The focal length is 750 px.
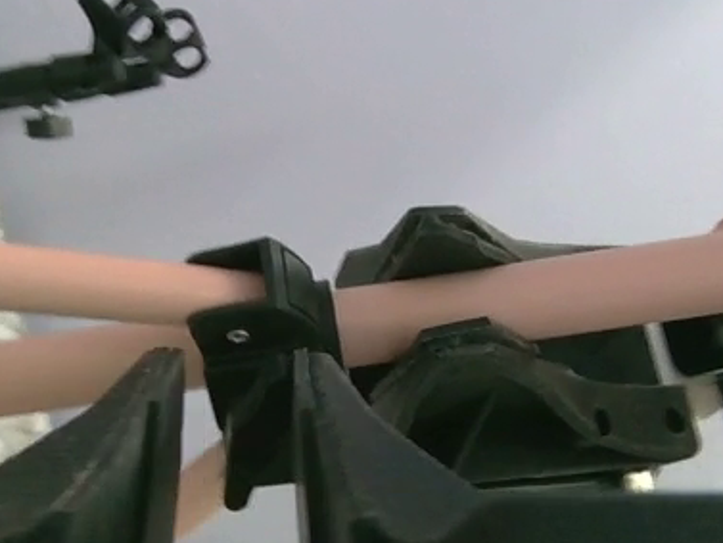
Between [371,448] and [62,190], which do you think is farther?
[62,190]

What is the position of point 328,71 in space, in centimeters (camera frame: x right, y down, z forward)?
(-3.1, -18.5, 69.9)

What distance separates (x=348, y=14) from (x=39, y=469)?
0.664 metres

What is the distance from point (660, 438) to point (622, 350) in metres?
0.032

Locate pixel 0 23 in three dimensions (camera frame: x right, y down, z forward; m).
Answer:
(-0.338, -0.233, 0.669)

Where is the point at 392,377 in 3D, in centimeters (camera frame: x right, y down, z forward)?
(0.7, 2.4, 17.5)

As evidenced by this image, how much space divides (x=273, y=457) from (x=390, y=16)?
0.599 m

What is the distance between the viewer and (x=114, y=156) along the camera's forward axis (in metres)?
0.698

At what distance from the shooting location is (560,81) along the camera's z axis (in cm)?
71.2

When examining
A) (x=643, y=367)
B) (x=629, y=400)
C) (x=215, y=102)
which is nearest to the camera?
(x=629, y=400)

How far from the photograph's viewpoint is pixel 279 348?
6.05 inches

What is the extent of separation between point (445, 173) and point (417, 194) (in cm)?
3.3

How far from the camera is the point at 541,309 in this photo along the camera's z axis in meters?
0.176

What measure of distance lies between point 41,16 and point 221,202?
24.2cm

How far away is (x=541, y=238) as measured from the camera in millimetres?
729

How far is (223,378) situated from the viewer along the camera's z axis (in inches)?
6.03

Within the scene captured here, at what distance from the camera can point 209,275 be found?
0.151 metres

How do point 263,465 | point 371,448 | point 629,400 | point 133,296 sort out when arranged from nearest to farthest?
point 371,448
point 133,296
point 263,465
point 629,400

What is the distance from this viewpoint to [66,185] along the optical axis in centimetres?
69.9

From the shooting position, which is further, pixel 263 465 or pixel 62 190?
pixel 62 190

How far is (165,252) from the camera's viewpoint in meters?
0.718

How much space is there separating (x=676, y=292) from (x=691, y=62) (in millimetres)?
610

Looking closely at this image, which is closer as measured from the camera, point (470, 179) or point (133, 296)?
point (133, 296)
